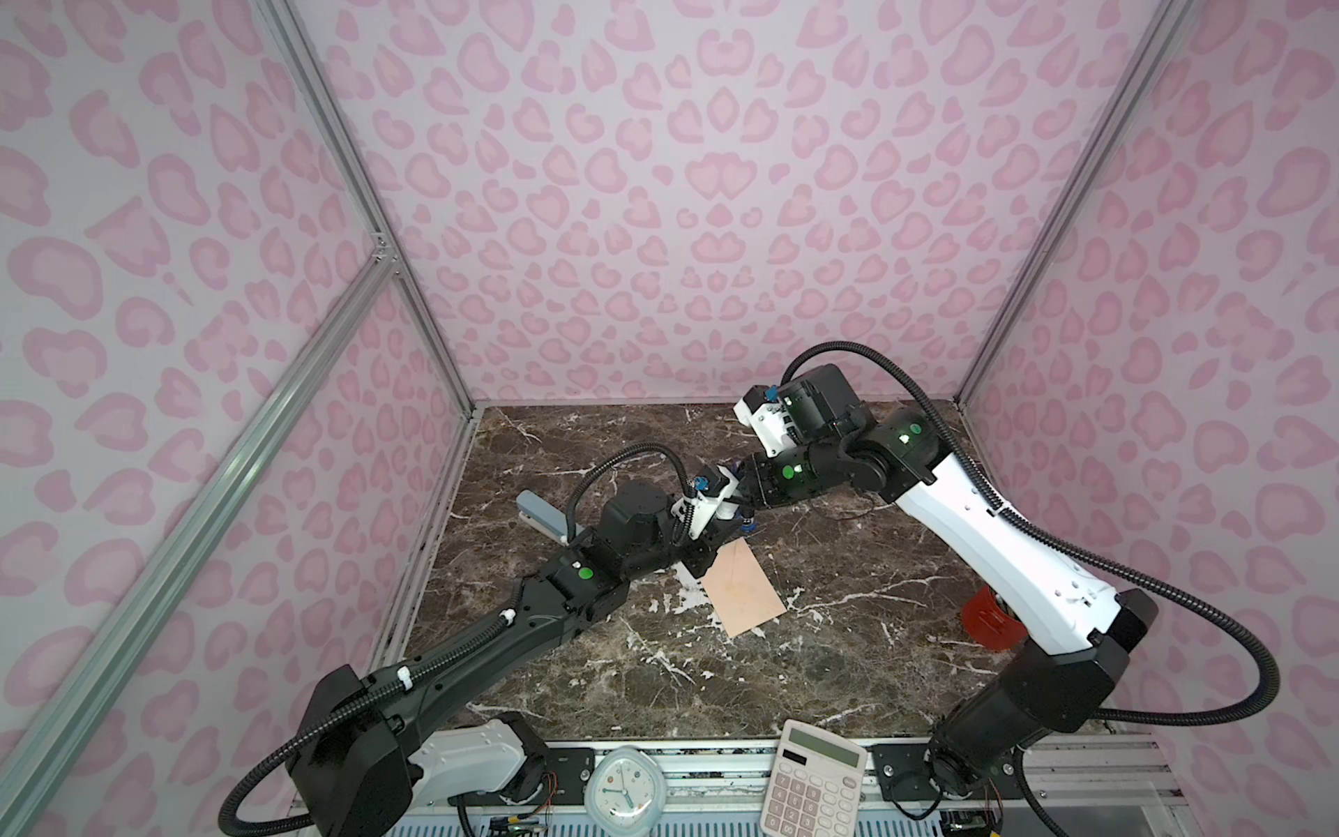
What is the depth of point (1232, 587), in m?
0.67
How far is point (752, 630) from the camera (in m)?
0.89
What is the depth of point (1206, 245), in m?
0.70
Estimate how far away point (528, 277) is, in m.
1.03
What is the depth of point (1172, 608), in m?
0.75
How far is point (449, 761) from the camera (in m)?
0.52
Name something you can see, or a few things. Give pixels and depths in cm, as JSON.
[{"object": "beige envelope", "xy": [743, 598], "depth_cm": 93.1}, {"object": "white round clock", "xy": [625, 787], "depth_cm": 71.5}, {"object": "aluminium base rail", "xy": [1144, 789], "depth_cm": 73.9}, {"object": "white calculator", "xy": [816, 782], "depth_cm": 72.4}]
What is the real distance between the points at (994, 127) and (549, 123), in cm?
70.8
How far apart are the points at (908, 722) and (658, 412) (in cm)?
76.6
